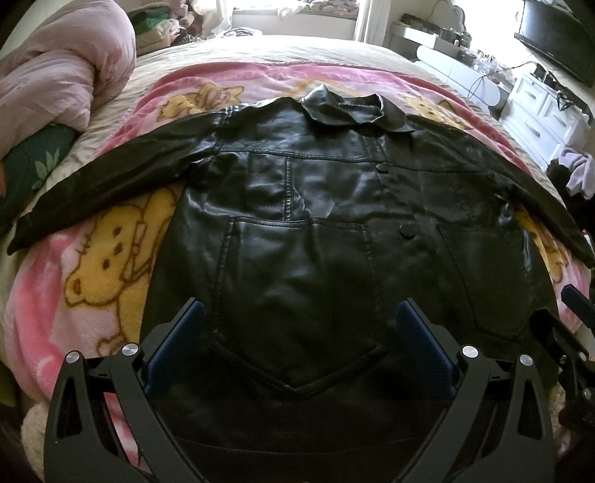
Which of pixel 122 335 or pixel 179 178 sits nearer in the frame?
pixel 122 335

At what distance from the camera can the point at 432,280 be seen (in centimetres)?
18.8

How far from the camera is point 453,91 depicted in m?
0.68

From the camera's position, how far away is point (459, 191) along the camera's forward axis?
0.28m

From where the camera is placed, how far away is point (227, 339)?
0.15 meters

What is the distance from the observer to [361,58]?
776 millimetres

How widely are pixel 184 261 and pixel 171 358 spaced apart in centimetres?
11.9

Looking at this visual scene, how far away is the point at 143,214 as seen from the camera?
22.7cm

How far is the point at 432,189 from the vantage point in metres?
0.28

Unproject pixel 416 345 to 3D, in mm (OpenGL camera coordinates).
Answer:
(51, -45, -85)

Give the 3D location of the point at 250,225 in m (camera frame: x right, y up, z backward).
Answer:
(-0.043, 0.015, -0.213)

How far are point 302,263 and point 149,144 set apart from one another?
296 mm

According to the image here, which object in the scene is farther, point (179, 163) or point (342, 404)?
point (179, 163)

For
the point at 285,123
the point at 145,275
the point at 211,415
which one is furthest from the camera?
the point at 285,123

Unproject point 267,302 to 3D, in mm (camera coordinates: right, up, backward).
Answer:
(-22, -45, -168)

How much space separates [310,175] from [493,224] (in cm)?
26.6

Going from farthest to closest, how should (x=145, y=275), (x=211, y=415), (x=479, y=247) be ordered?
1. (x=479, y=247)
2. (x=145, y=275)
3. (x=211, y=415)

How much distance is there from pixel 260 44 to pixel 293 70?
2.128 feet

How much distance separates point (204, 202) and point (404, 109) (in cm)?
47.5

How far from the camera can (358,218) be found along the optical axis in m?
0.23

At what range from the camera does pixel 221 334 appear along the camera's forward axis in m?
0.15

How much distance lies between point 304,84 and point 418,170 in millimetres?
367

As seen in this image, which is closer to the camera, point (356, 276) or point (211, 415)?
point (211, 415)
